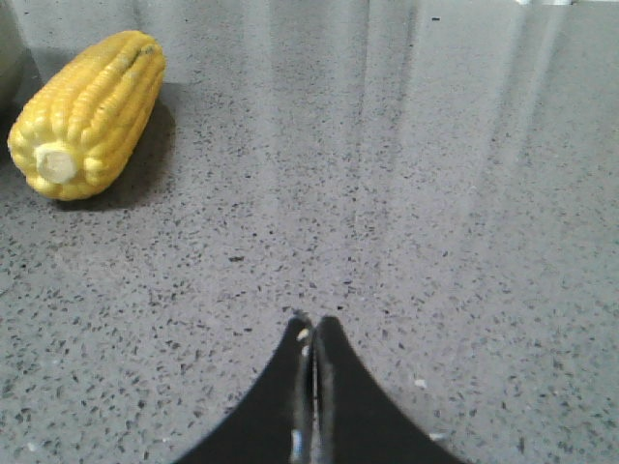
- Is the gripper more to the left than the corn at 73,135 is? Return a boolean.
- false
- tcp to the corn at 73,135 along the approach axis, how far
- 10.3 cm in the pointing direction.
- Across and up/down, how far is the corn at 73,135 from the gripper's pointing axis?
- Move the gripper 9.9 cm to the left and 3.5 cm up.
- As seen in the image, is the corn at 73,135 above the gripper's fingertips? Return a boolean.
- True.
